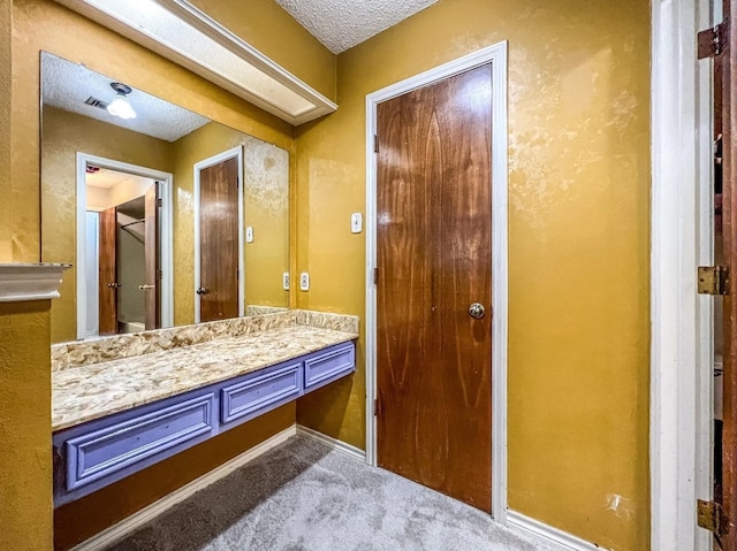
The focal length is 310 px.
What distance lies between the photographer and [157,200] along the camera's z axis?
158cm

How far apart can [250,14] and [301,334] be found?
1.70 metres

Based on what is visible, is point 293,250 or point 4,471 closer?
point 4,471

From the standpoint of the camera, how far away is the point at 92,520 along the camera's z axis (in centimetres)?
129

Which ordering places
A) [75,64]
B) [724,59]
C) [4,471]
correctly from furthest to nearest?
[75,64]
[724,59]
[4,471]

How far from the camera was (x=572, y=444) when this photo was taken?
1.30 m

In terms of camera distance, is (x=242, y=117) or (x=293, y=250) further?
(x=293, y=250)

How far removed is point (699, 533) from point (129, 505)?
2.25 meters

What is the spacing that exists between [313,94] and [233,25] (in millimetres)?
513

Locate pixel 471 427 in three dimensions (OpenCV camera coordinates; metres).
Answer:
(0.51, 0.76, 1.52)

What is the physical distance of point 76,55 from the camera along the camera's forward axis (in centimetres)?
120

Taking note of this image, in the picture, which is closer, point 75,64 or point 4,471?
point 4,471

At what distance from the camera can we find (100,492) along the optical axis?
132 cm

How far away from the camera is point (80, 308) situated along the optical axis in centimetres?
129

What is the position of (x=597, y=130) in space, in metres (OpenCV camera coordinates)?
(0.92, -0.58, 1.23)

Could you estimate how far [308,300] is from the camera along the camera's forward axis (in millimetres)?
2172

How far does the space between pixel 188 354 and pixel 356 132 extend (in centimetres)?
156

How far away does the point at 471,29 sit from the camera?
1515 mm

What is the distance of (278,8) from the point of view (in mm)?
1646

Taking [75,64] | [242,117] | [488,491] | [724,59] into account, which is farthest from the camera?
[242,117]

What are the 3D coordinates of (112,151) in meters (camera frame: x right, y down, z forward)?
(-1.16, -0.57, 1.39)

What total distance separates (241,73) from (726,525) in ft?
8.84

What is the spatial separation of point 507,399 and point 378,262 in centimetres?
97
